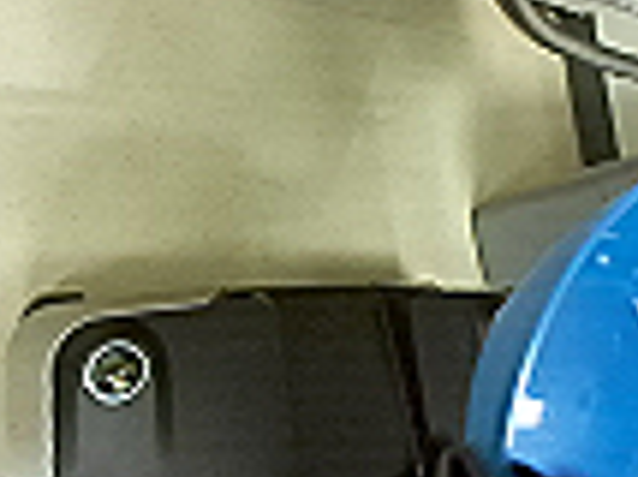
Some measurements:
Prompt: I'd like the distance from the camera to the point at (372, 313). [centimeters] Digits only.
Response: 74.7

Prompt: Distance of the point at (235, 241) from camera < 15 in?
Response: No

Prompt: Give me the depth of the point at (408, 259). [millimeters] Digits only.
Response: 1108

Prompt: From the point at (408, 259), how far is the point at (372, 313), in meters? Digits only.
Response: 0.382

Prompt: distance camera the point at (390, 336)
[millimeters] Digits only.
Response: 742

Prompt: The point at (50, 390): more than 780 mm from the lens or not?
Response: No

